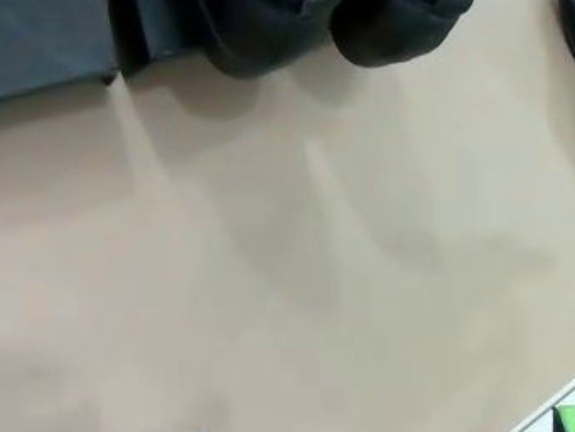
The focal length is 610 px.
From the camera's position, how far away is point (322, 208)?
0.46 metres

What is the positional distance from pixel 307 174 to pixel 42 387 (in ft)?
0.80

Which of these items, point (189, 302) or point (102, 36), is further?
point (189, 302)

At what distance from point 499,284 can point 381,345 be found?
129mm

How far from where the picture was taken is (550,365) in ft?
1.65

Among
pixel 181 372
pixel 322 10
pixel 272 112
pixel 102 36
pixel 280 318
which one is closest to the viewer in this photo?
pixel 322 10

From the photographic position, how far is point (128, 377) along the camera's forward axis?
0.38m

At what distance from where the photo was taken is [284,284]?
1.434 ft

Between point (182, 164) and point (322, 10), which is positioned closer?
point (322, 10)

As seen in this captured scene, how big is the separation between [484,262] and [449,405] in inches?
5.01

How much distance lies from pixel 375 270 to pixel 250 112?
154 millimetres

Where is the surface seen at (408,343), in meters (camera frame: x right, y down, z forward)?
(0.093, 0.098, 0.459)

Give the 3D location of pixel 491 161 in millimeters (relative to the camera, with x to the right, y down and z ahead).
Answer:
(183, -52, 534)

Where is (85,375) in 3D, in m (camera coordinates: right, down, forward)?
(-0.133, 0.099, 0.374)

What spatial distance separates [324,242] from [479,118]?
202mm

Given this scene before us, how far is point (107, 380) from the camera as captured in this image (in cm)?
37.8

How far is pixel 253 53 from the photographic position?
0.35 m

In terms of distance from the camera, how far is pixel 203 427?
391 millimetres

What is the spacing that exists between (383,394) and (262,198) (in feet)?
0.56

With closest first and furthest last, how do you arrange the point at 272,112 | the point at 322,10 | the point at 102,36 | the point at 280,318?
the point at 322,10 < the point at 102,36 < the point at 280,318 < the point at 272,112

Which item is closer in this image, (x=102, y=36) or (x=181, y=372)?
(x=102, y=36)

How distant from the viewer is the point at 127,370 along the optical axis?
0.38 meters

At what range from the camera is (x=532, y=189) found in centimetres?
54.5
